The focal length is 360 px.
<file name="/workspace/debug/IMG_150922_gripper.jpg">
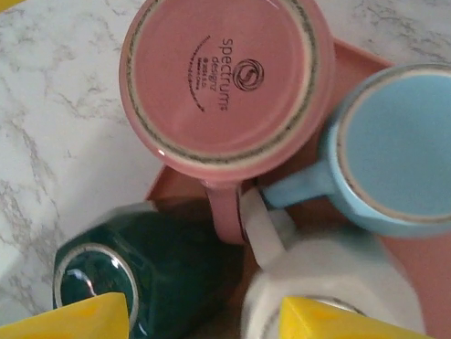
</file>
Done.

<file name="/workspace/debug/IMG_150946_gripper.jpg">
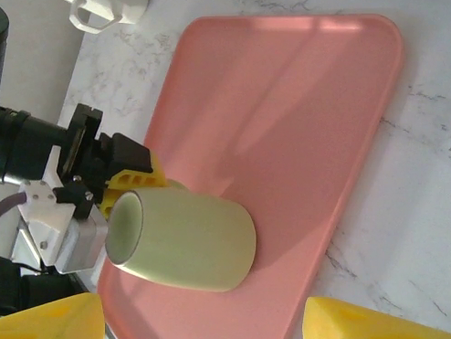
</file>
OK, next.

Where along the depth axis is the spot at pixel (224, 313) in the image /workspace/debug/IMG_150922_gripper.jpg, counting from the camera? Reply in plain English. It's roughly 24.4 cm from the lens.
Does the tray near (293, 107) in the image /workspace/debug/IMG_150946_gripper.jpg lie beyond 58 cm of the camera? No
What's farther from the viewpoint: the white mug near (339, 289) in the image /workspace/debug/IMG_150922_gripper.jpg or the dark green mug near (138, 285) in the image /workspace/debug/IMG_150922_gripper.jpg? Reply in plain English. The dark green mug, by depth.
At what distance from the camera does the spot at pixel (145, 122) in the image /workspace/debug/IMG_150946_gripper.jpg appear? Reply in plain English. About 47.8 cm from the camera.
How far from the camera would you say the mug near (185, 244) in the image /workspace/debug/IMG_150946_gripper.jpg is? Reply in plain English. 26.5 cm from the camera.
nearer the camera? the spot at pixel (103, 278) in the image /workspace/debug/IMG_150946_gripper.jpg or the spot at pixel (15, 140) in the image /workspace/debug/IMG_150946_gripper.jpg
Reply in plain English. The nearer one is the spot at pixel (15, 140) in the image /workspace/debug/IMG_150946_gripper.jpg.
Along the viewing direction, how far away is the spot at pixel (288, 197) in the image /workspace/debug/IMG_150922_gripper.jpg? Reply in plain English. 17.7 cm.
